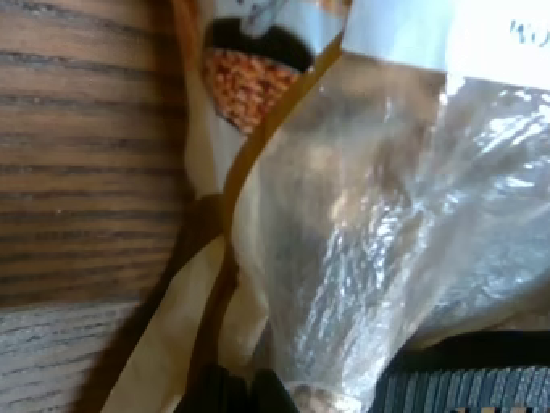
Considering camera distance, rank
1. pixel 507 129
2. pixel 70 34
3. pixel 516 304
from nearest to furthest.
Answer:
pixel 70 34 < pixel 507 129 < pixel 516 304

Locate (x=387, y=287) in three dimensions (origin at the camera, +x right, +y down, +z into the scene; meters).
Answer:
(0.020, 0.015, 0.096)

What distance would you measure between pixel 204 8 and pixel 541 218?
0.078 metres

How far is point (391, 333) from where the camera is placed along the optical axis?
10.0 cm

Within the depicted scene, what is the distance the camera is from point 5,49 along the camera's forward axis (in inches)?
2.70

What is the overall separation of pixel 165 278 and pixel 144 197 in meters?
0.020

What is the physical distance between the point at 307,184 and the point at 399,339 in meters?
0.038

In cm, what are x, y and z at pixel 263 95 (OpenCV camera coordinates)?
(-0.2, -1.7, 8.0)

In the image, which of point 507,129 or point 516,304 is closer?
point 507,129

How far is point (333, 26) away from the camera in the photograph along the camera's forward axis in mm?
77

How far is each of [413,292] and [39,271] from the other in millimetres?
68

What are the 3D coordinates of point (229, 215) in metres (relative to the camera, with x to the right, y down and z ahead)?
(-0.008, 0.002, 0.091)

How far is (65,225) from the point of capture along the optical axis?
0.280ft

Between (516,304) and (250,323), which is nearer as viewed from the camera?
(250,323)

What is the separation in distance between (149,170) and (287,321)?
0.118 feet

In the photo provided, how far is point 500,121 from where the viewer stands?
9.2 cm

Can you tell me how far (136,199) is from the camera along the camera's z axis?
9.1 centimetres

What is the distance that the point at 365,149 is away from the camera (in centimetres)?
8.7

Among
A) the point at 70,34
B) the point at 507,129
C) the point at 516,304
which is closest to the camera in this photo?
the point at 70,34

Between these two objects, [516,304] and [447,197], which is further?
[516,304]

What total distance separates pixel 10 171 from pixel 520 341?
0.092m

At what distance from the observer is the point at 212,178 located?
0.099 metres

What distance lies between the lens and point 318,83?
0.081 meters
